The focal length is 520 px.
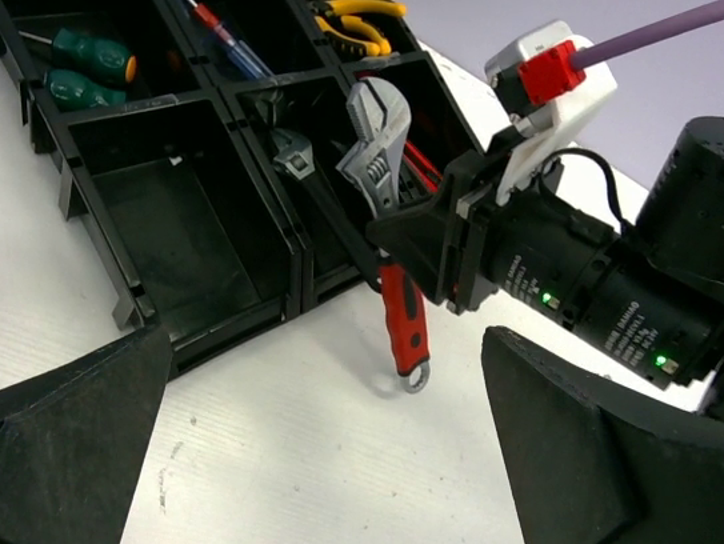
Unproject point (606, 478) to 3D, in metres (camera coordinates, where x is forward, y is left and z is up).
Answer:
(0.081, -0.038, -0.032)

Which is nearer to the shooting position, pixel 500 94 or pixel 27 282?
pixel 500 94

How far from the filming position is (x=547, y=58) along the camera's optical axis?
208mm

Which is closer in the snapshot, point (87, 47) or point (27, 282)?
point (27, 282)

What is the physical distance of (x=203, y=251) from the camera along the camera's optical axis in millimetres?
414

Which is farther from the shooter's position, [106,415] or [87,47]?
[87,47]

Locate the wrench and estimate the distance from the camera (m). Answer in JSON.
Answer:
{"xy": [378, 139], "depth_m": 0.337}

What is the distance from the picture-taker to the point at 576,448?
0.091 m

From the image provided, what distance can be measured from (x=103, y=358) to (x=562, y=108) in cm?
20.0

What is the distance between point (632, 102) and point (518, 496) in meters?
0.699

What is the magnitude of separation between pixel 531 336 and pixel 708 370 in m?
0.339

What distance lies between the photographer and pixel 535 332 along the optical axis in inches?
22.44

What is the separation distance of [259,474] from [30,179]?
27.4cm

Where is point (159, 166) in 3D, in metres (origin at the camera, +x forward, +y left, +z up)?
(0.421, 0.166, 0.087)

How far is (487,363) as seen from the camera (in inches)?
5.80

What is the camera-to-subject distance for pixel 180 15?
15.42 inches

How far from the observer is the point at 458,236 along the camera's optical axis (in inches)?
10.77

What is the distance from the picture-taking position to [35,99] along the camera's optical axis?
31.4 cm
